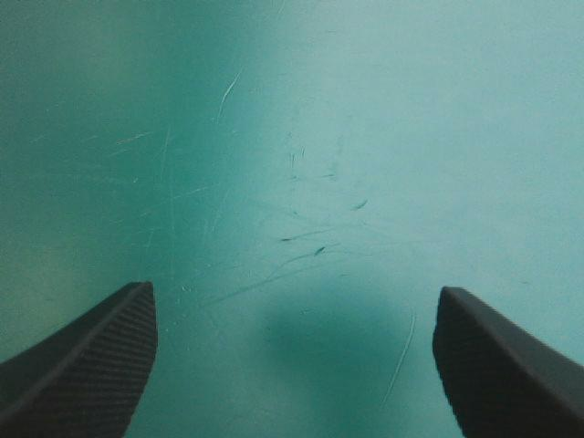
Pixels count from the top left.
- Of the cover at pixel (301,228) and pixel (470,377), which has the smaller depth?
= pixel (470,377)
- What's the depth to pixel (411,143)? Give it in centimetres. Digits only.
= 25.2
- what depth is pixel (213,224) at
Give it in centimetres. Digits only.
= 25.4
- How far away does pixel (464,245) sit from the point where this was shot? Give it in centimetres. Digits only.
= 23.8
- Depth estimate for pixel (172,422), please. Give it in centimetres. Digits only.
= 23.6
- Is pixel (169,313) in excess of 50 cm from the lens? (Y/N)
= N
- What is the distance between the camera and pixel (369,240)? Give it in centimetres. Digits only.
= 24.4
